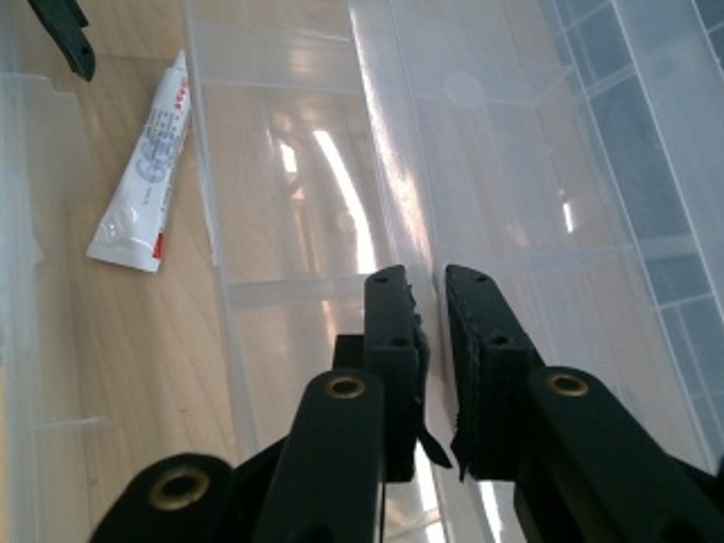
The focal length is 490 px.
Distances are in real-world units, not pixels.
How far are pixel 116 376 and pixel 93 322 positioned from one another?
3.0 cm

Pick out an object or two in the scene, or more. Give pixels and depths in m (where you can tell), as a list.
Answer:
- clear inner tray (302, 204)
- white tube (148, 170): 0.271 m

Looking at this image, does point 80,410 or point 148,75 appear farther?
point 148,75

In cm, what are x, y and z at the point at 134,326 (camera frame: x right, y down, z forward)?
(-11.8, 2.9, 26.0)

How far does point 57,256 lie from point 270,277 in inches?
4.24

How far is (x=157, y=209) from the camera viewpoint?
0.269 meters

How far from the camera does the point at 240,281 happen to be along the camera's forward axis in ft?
0.929

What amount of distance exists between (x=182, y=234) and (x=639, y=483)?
0.887 feet

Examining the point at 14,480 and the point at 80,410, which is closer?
the point at 14,480

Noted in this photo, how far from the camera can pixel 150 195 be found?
0.269 meters

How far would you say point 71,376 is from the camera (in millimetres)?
244

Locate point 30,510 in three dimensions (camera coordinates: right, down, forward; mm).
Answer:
(-95, 68, 144)

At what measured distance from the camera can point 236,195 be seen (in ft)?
0.970

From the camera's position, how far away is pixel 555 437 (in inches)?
2.37

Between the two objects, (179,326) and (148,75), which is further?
(148,75)

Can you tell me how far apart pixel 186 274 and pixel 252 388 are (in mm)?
73

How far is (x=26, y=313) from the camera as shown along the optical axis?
6.55 inches

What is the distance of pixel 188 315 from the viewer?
0.271 meters
